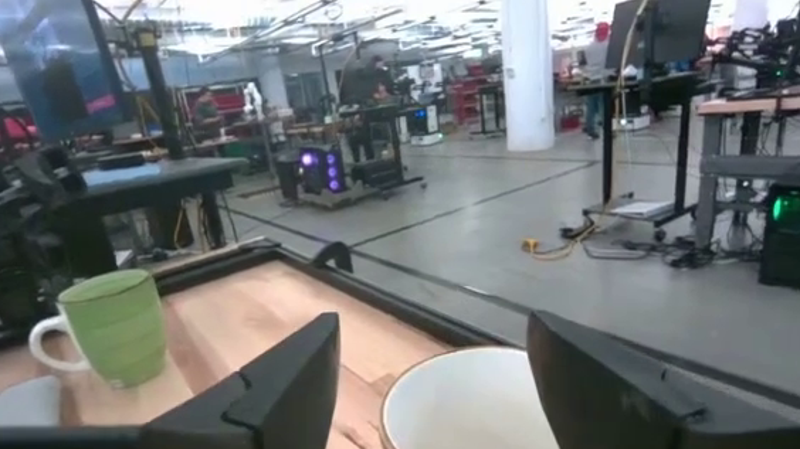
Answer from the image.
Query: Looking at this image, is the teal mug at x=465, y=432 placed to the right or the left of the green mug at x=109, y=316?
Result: Right
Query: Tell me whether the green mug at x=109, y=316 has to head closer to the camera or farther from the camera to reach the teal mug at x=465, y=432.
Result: Closer
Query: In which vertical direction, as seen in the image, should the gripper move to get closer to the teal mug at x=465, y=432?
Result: Down
